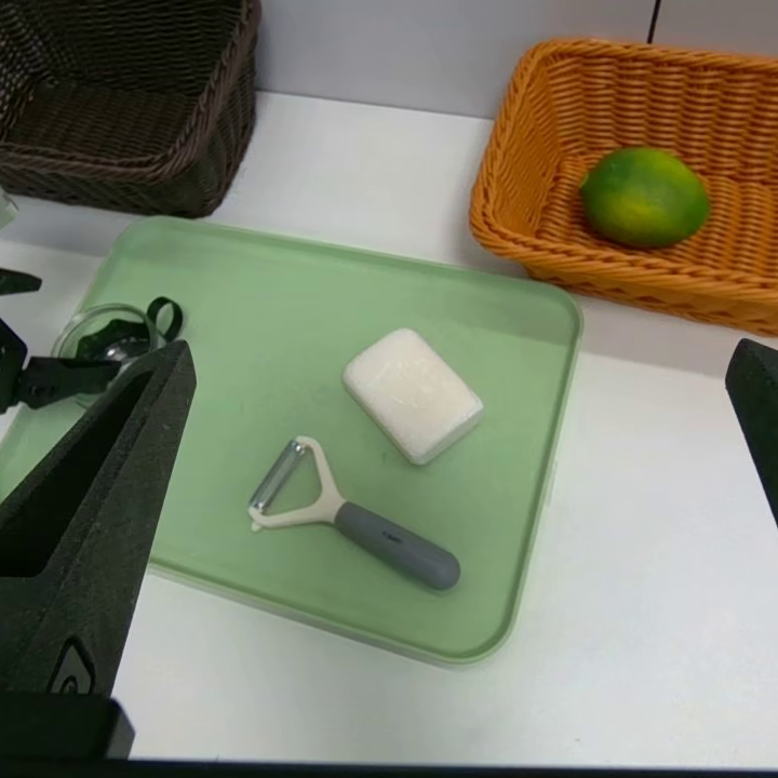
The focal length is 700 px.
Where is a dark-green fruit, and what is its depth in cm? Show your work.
Pixel: (642, 197)
Endpoints: (580, 197), (709, 197)
Size in the image = 709 − 580 = 129 px
True size ≈ 8.3 cm
Distance from the camera = focal length × true size ÷ size in the image = 700 × 8.3 ÷ 129 = 45.0 cm
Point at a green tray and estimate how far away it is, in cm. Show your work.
Pixel: (241, 282)
Endpoints: (265, 608), (343, 247)
Size in the image = √((343 − 265)² + (608 − 247)²) = 369 px
True size ≈ 27.5 cm
Distance from the camera = focal length × true size ÷ size in the image = 700 × 27.5 ÷ 369 = 52.2 cm
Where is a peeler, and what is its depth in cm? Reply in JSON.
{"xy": [349, 518], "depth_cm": 44.1}
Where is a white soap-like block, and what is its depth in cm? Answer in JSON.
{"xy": [412, 396], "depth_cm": 46.3}
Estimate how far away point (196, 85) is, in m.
0.632
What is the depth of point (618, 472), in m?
0.451
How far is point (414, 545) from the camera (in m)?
0.424
